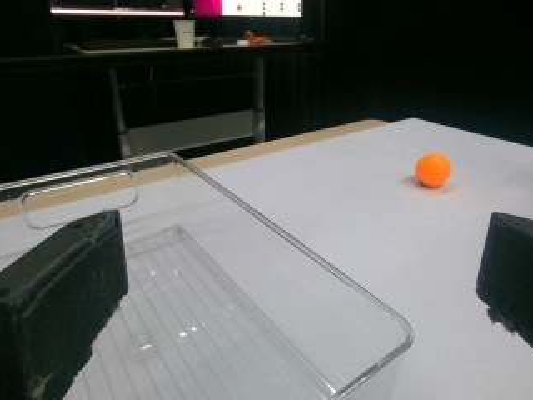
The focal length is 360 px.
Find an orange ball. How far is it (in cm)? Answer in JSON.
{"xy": [432, 169], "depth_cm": 43.0}
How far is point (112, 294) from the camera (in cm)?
8.2
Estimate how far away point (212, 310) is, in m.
0.259
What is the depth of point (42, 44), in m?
1.259
